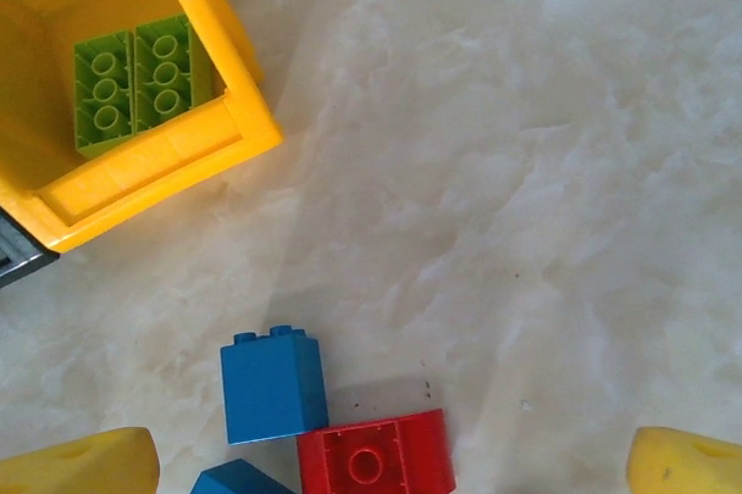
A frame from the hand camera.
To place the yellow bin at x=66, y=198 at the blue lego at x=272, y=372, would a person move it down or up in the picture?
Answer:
Down.
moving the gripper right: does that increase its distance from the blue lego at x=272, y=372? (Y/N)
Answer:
Y.
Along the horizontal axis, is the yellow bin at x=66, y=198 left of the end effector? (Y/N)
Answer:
Y.
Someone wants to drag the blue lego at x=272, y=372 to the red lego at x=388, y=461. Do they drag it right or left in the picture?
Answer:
Right.
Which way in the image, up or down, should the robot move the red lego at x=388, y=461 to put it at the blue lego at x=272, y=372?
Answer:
Up.
